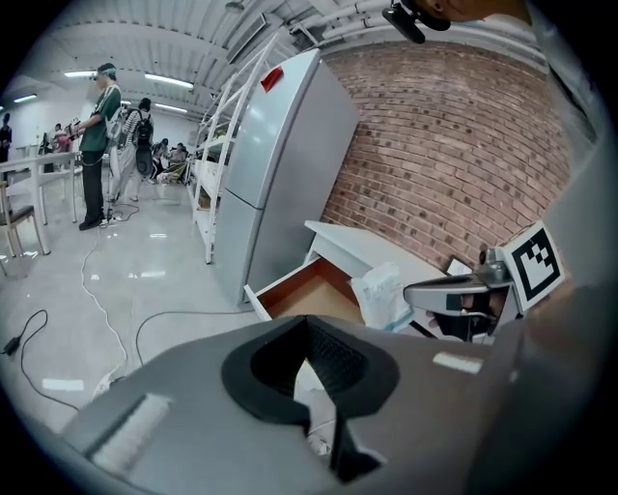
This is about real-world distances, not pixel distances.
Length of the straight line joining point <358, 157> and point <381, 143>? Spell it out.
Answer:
Seven inches.
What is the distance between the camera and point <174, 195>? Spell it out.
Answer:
Ninety inches.
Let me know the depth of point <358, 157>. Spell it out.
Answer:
Thirty-five inches.
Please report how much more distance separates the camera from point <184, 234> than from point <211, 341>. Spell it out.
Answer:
Fifty-one inches.
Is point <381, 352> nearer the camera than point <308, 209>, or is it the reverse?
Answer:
Point <381, 352>.
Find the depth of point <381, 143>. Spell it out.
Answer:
Thirty-one inches.
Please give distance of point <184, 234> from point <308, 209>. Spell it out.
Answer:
Fifty-eight inches.
